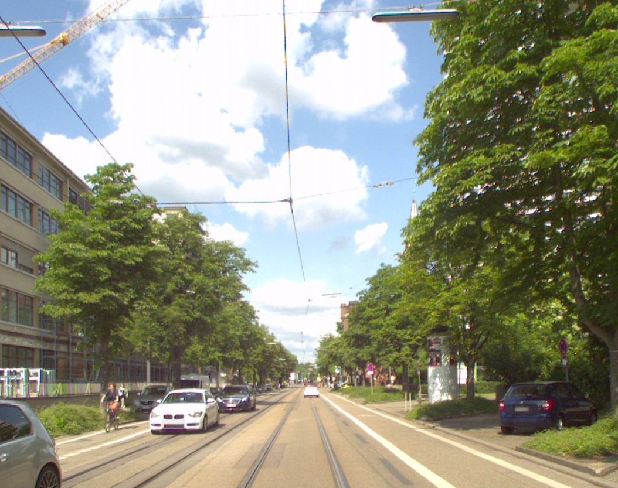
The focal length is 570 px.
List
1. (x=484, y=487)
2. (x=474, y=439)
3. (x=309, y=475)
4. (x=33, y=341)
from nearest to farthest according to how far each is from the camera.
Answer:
(x=484, y=487)
(x=309, y=475)
(x=474, y=439)
(x=33, y=341)

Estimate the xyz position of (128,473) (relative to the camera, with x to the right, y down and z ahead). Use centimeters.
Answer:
(-314, 387, 920)

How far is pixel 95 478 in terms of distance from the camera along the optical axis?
8.75 metres

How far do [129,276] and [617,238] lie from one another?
773 inches

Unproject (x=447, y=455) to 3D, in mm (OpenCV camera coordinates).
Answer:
(2931, 4317, 11393)

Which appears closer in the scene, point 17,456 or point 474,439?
point 17,456

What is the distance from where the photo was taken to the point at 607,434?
11.5m

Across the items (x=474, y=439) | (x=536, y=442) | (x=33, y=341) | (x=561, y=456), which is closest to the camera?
(x=561, y=456)

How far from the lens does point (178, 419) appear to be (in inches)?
666

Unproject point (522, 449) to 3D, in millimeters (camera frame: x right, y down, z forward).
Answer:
(4589, 4283, 11686)

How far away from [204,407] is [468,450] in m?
8.75

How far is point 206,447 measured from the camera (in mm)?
12941

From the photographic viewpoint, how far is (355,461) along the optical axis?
10.3 metres

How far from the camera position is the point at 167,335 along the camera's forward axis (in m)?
33.6

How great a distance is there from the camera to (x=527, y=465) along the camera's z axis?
33.0ft

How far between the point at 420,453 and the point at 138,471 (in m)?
5.85

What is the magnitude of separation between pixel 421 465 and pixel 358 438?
5154mm

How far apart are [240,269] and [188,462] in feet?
91.5

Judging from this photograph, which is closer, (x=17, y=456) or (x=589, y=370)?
(x=17, y=456)

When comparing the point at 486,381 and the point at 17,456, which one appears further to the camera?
the point at 486,381

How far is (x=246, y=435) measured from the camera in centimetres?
1581

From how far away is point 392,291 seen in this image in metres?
44.2

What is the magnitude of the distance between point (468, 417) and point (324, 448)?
1271cm
